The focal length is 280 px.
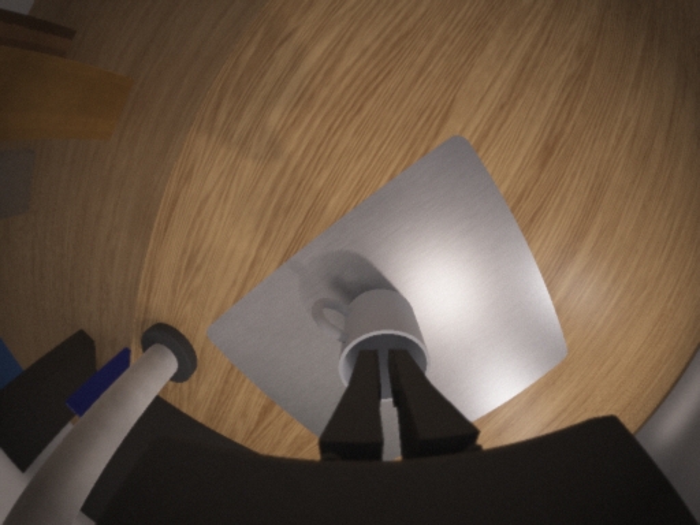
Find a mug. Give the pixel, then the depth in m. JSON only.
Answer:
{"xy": [373, 320], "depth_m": 0.224}

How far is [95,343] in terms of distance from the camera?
5.018ft

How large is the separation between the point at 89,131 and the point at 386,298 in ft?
5.571

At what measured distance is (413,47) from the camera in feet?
0.699

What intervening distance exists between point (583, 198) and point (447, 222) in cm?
18.2

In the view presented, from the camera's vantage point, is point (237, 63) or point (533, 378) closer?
point (237, 63)

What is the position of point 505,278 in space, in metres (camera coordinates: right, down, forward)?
(0.171, 0.017, 0.277)

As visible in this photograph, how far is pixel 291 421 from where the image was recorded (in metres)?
0.352

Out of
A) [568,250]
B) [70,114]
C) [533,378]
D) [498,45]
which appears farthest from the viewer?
[70,114]

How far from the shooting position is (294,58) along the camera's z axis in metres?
0.221

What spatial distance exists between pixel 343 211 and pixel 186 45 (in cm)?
150.1

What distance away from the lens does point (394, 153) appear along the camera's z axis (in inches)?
9.72

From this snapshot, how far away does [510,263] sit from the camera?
0.272 m

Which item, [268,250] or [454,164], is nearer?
[454,164]

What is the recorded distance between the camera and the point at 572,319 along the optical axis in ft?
0.949

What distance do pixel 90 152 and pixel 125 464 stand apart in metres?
1.772

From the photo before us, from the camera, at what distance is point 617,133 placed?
0.703 feet

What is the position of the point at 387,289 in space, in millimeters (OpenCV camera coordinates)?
(39, 27, 286)
